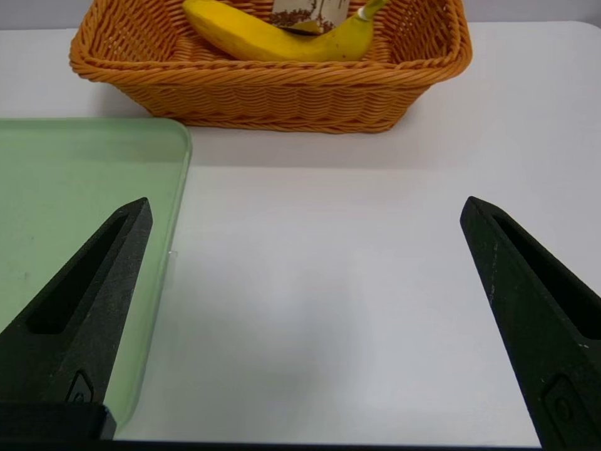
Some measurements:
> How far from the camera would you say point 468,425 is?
23.7 cm
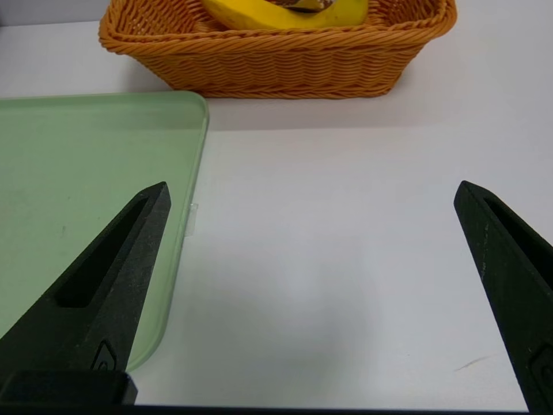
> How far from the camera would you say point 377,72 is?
32.6 cm
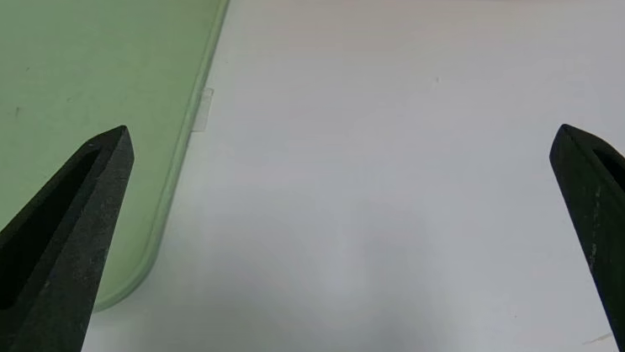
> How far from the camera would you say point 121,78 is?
31.4 cm
